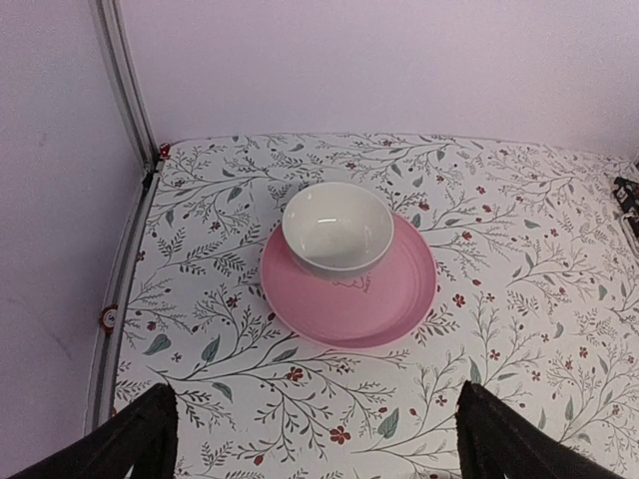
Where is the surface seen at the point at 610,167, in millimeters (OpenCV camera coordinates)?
(702, -163, 590)

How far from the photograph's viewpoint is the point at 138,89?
17.40 inches

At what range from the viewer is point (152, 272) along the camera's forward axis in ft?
1.249

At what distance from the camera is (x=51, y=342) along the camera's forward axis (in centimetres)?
27.3

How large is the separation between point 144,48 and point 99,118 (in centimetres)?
12.1

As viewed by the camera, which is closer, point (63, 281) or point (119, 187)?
point (63, 281)

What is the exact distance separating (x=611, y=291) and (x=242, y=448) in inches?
21.69

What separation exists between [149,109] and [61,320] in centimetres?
35.0

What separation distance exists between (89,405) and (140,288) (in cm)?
16.3

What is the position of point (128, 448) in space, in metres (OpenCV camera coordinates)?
(-0.046, 0.052, 0.063)

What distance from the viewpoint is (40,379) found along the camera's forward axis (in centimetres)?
24.2

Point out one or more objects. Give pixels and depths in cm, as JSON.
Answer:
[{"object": "pink saucer", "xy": [399, 299], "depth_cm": 37.0}, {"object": "white cup", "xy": [336, 228], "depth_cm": 39.5}]

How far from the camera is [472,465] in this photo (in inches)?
3.02

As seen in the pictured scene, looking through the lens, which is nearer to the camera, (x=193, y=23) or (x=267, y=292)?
(x=267, y=292)

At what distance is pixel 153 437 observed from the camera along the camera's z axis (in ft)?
0.251

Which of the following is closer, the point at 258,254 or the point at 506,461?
the point at 506,461

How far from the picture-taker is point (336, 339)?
13.41 inches

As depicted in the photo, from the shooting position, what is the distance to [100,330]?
1.225 feet
